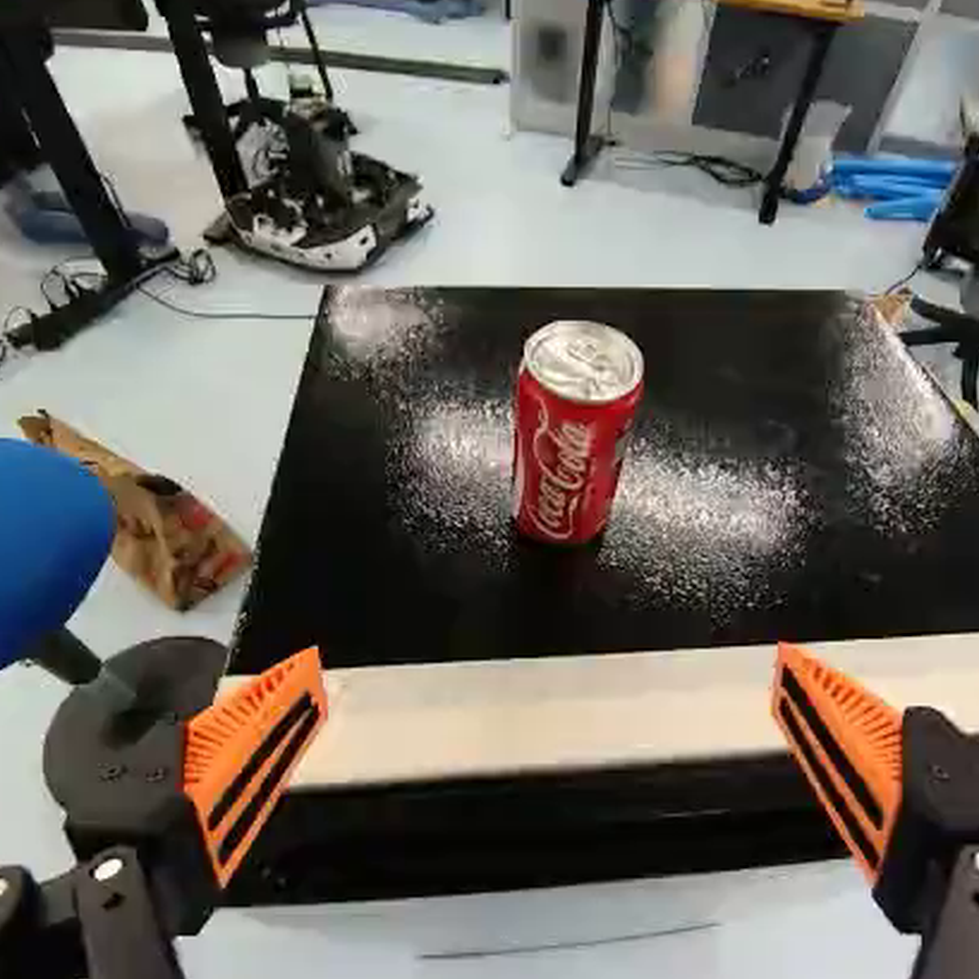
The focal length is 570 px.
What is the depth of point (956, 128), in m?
2.470
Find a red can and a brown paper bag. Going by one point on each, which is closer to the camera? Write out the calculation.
Red can: at (573, 441), depth ~ 25.6 cm
Brown paper bag: at (159, 518), depth ~ 97.6 cm
Comparison: 25.6 < 97.6
Closer: red can
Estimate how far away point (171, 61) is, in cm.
327.8
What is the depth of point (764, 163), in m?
2.692
